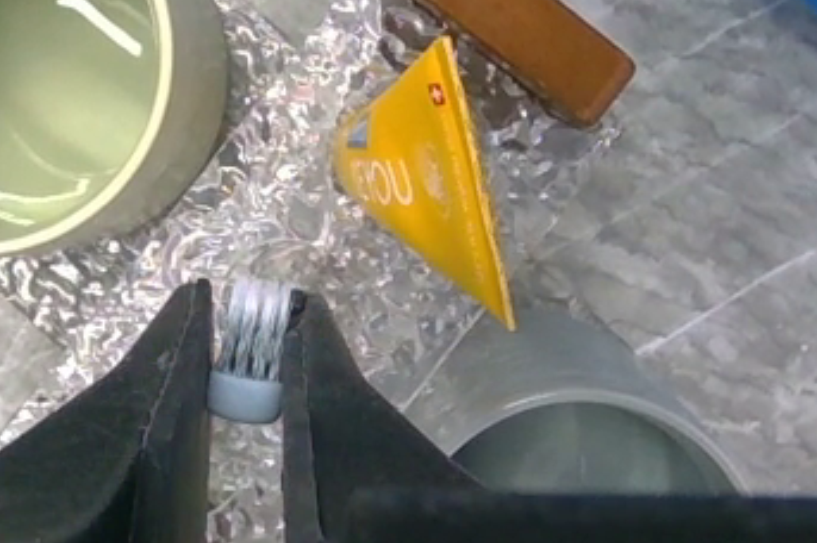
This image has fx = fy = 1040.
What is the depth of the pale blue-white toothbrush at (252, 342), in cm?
13.2
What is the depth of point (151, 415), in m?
0.095
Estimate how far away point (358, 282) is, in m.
0.317
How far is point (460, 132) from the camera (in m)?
0.163
